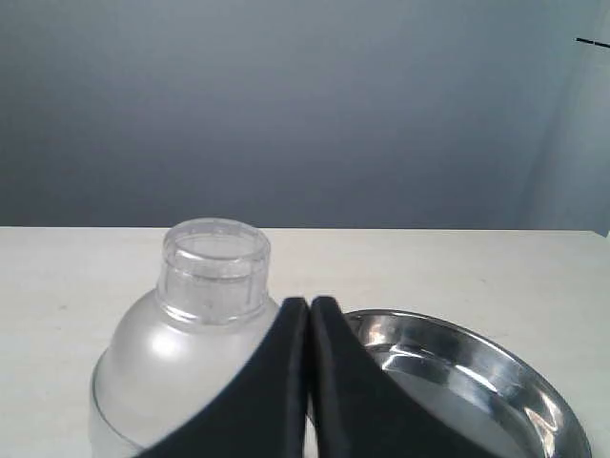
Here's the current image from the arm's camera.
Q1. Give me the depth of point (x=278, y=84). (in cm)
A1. Roughly 90.5 cm.

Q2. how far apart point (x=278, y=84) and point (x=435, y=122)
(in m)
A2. Around 0.373 m.

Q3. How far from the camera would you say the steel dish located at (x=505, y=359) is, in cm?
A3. The camera is 44.6 cm from the steel dish located at (x=505, y=359).

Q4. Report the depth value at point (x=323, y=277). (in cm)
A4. 62.2 cm.

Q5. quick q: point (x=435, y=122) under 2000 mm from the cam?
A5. yep

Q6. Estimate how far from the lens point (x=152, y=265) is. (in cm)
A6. Depth: 58.9 cm.

